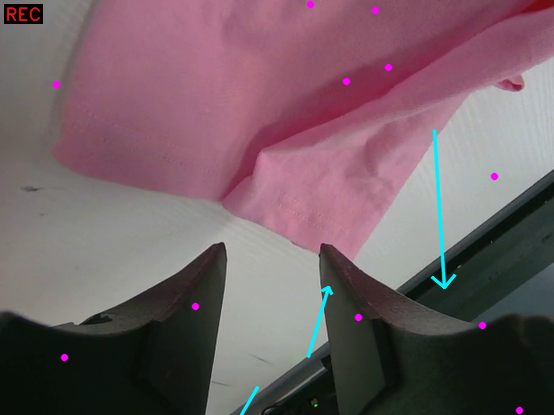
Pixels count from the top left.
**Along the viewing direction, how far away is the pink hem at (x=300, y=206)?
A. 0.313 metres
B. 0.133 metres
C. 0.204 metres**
C

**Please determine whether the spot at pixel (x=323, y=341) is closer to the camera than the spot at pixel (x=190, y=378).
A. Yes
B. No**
B

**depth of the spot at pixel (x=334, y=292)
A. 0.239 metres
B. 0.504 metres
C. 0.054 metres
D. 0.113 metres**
D

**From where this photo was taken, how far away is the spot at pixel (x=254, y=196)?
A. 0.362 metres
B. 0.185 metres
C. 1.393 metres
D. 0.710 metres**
B

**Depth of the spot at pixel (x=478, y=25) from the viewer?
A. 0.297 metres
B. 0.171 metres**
B

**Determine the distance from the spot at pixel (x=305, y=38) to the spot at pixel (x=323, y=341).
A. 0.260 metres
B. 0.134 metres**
A

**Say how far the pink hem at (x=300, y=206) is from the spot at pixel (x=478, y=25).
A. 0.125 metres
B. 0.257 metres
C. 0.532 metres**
A

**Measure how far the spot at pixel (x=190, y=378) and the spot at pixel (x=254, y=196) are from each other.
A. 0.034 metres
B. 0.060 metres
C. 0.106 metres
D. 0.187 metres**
C

